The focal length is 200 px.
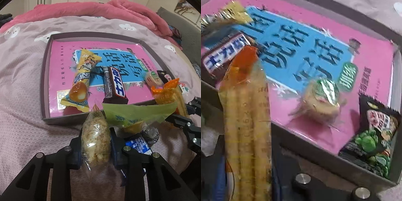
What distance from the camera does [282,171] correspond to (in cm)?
8.8

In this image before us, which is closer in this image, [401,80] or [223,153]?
[223,153]

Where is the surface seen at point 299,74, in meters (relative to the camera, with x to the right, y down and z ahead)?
(-0.001, -0.027, 0.207)

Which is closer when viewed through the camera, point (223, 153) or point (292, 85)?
point (223, 153)

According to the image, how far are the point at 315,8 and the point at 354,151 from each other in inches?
9.07

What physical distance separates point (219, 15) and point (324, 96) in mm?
144

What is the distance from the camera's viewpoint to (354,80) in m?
0.224

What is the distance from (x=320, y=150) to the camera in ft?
0.444

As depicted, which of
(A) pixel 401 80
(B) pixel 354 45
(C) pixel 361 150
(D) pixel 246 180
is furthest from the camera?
(B) pixel 354 45

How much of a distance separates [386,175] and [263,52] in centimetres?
17.6

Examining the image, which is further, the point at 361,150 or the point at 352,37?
the point at 352,37

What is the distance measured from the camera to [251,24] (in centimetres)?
24.2

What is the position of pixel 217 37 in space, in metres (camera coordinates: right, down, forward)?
(-0.099, -0.077, 0.214)

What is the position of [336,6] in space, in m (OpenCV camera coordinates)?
(0.061, -0.142, 0.280)

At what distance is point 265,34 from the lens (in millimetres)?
234

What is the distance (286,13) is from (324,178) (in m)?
0.231

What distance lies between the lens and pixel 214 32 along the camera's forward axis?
8.48 inches

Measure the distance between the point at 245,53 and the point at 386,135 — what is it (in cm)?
13.1

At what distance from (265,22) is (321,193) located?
232 mm

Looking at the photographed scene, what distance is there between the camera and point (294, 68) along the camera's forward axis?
0.210 m

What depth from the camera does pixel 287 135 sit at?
5.52 inches

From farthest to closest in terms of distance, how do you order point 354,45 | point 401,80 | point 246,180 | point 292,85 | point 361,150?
point 354,45 → point 401,80 → point 292,85 → point 361,150 → point 246,180

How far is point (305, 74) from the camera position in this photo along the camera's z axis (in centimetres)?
20.9
